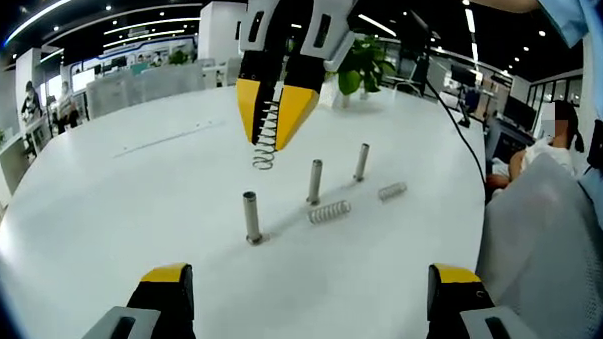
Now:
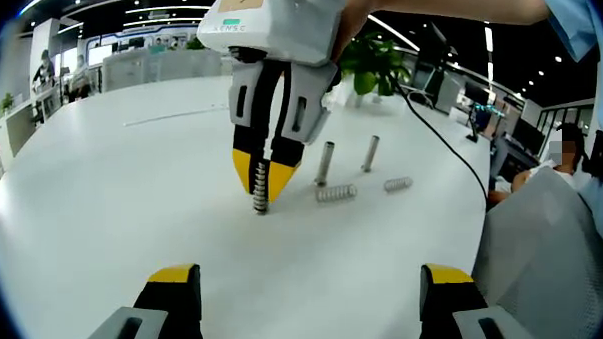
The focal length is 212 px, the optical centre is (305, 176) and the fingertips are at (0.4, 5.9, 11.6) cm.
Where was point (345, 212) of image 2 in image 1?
[340, 230]
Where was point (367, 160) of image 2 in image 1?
[359, 169]
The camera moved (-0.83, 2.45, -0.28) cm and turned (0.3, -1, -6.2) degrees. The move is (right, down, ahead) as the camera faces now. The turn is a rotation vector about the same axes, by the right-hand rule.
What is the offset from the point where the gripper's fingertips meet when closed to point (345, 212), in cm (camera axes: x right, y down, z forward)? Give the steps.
Same point in image 1: (340, 230)
Lens distortion: small
Without the rotation = (340, 230) rotated by (-0.3, 1, 6.2) degrees = (338, 235)
Shift in y = 235 - 212 = 23 px
Pixels from centre = 235 - 176 = 59 px
Depth = (focal length * move down - pixels from centre * move ahead) / shift = (212 * 2.45 - 59 * (-0.28)) / 23 = (519.4 - (-16.52)) / 23 = 535.92 / 23 = 23.3 cm
Right of the camera = (x - centre x) * depth / focal length = (345 - 305) * 23.3 / 212 = 4.4 cm
Down from the camera = (y - centre y) * depth / focal length = (212 - 176) * 23.3 / 212 = 4.0 cm
From the fingertips = (right, down, depth) - fingertips = (4.4, 4.0, 23.3) - (0.4, 5.9, 11.6) = (4.0, -1.9, 11.7) cm
Between the fingers? no
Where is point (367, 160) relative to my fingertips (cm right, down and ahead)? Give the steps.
Same point in image 1: (359, 169)
Lens distortion: small
Without the rotation = (359, 169) rotated by (-0.3, 1, 6.2) degrees = (363, 176)
Shift in y = 176 - 160 = 16 px
Pixels from centre = 176 - 176 = 0 px
Depth = (focal length * move down - pixels from centre * move ahead) / shift = (212 * 2.45 - 0 * (-0.28)) / 16 = (519.4 - 0) / 16 = 519.4 / 16 = 32.5 cm
Right of the camera ≈ 9.8 cm
Down from the camera ≈ -2.5 cm
From the fingertips = (right, down, depth) - fingertips = (9.8, -2.5, 32.5) - (0.4, 5.9, 11.6) = (9.4, -8.4, 20.9) cm
Between the fingers? no
